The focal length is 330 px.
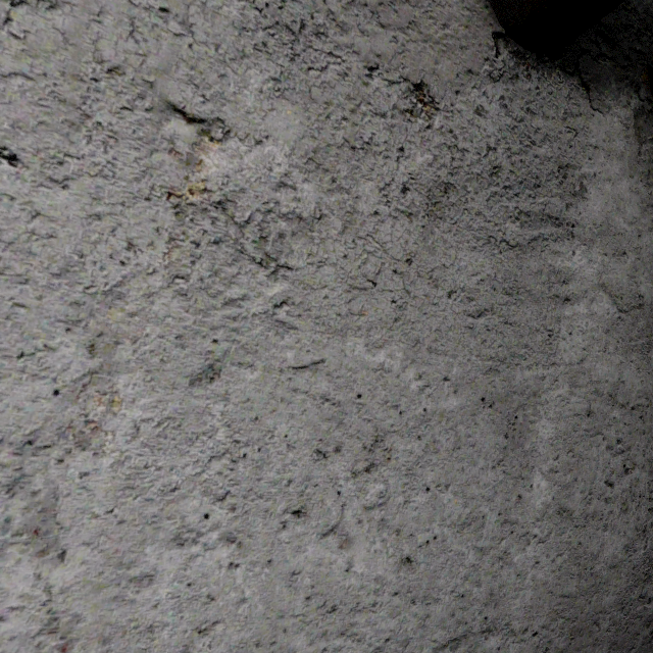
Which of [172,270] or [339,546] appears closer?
[172,270]

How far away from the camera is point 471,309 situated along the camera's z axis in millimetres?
1449

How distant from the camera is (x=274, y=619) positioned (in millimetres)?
1223

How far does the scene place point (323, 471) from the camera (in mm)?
1263

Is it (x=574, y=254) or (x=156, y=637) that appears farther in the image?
(x=574, y=254)

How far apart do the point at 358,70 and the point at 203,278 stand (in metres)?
0.99

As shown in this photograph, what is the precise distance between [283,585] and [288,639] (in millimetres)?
217

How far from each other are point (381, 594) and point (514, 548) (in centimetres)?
71

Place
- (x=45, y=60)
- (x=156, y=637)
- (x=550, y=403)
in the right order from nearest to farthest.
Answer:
(x=45, y=60) → (x=156, y=637) → (x=550, y=403)

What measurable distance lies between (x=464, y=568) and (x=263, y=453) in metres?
1.11

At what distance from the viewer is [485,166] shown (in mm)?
1445

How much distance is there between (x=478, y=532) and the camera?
1.50 m

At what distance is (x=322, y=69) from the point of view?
3.97 feet

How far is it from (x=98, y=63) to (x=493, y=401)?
1928 millimetres

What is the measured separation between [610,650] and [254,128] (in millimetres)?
3154

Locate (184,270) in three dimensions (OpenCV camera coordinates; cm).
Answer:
(-48, -19, 109)

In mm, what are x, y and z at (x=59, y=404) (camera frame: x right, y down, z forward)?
(-814, 238, 997)

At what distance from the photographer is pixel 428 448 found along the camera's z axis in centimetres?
140

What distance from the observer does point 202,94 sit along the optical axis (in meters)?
1.09

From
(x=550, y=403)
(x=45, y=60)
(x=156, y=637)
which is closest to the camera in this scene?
(x=45, y=60)

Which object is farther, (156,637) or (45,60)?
(156,637)

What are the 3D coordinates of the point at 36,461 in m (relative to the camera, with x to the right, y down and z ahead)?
(-0.87, 0.41, 0.98)

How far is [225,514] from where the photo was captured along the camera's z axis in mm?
1156
